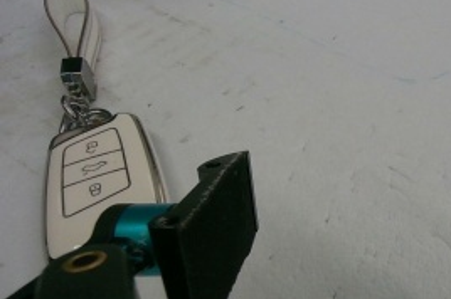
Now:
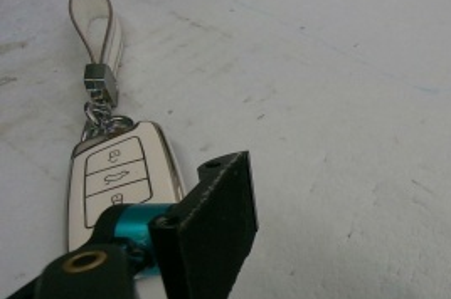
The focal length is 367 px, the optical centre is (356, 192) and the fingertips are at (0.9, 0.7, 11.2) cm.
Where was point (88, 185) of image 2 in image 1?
[66, 175]
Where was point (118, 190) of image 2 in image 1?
[96, 180]
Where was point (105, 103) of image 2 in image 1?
[83, 96]
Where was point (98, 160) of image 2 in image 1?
[76, 151]
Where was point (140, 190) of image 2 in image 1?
[118, 180]
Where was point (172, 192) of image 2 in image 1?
[150, 181]
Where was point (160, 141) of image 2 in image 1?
[138, 133]
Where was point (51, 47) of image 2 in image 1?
[27, 43]
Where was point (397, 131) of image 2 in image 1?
[375, 120]
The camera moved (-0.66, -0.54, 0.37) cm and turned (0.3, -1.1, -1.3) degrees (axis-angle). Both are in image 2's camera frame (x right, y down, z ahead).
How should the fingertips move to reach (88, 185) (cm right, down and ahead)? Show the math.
Same point in image 1: (66, 175)
Lens distortion: small, but the point shifts too little to triangulate reliably
Depth ≈ 13.2 cm
Right of the camera = (x - centre x) · depth / focal length = (88 - 356) · 13.2 / 367 = -9.6 cm
Down from the camera = (y - centre y) · depth / focal length = (185 - 192) · 13.2 / 367 = -0.3 cm
Offset = (right, down, depth) - fingertips = (-9.6, -0.3, 13.2) - (0.9, 0.7, 11.2) = (-10.5, -1.0, 2.0) cm
Is that point where the fingertips would close? no
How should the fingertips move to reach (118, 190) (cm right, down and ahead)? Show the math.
Same point in image 1: (96, 180)
Lens distortion: small
Corrected for the turn = (96, 180) rotated by (-0.3, 1.1, 1.3) degrees = (107, 176)
Shift in y = 176 - 190 = -14 px
Pixels from centre = 176 - 192 = -16 px
Depth = (focal length · move down - pixels from centre · move ahead) / shift = (367 · (-0.54) - (-16) · 0.37) / (-14) = (-198.18 - (-5.92)) / (-14) = -192.26 / (-14) = 13.7 cm
Right of the camera = (x - centre x) · depth / focal length = (118 - 356) · 13.7 / 367 = -8.9 cm
Down from the camera = (y - centre y) · depth / focal length = (190 - 192) · 13.7 / 367 = -0.1 cm
Offset = (right, down, depth) - fingertips = (-8.9, -0.1, 13.7) - (0.9, 0.7, 11.2) = (-9.8, -0.8, 2.5) cm
Is that point where the fingertips would close? no
